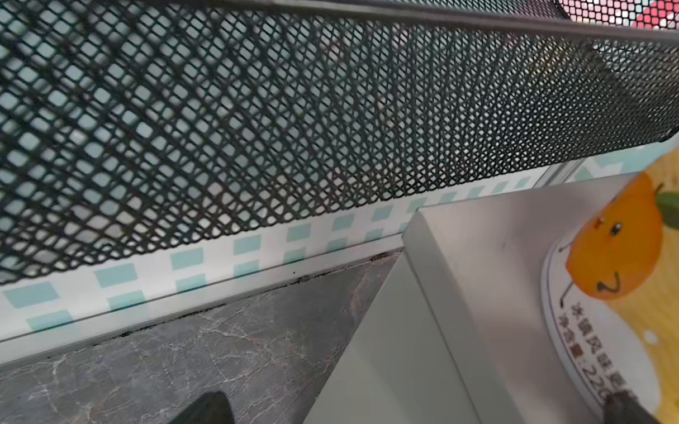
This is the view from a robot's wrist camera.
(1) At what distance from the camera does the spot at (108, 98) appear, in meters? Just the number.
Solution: 0.080
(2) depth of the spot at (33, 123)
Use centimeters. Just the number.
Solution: 8.1
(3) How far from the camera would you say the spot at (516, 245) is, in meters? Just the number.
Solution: 0.119
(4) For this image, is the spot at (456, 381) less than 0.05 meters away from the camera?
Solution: no
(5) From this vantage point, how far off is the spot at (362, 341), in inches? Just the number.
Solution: 7.5
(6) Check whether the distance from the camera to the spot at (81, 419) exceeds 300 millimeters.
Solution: yes
